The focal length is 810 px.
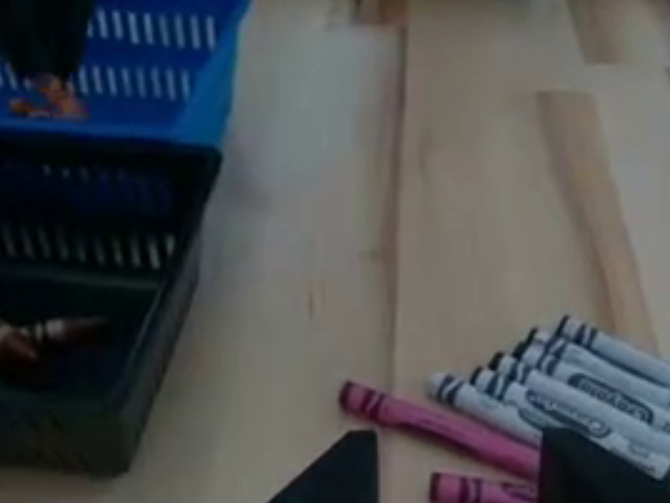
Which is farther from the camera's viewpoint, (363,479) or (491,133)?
(491,133)

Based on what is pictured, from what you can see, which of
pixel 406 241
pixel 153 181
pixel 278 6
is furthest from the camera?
pixel 278 6

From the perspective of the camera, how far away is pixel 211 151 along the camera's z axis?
273 millimetres

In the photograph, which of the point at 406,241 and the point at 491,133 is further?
the point at 491,133

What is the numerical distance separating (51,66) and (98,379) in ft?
0.395

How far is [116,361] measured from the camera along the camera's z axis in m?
0.275

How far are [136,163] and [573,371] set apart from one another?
0.161 m

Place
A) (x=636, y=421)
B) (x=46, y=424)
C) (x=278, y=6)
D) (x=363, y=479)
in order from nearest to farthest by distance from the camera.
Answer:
(x=363, y=479) → (x=46, y=424) → (x=636, y=421) → (x=278, y=6)

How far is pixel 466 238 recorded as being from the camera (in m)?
0.324

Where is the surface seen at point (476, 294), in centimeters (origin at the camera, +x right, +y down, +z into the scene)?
(5.3, 1.6, 30.0)

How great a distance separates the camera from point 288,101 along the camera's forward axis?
40.1 cm

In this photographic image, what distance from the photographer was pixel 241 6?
34.3 centimetres

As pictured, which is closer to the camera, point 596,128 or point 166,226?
point 166,226

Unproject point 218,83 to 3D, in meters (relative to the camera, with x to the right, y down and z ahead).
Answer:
(-0.045, -0.065, 0.328)

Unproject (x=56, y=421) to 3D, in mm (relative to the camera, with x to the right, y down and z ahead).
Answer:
(-73, 45, 213)

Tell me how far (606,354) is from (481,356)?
0.042m

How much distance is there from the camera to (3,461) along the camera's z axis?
24.1 cm

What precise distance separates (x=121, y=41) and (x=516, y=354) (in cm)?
22.7

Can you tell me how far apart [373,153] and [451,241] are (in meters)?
0.066

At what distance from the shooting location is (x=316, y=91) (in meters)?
0.408

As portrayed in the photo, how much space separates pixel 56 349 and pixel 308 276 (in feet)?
0.305

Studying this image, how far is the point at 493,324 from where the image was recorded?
288 mm

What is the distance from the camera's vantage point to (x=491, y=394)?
0.845 feet
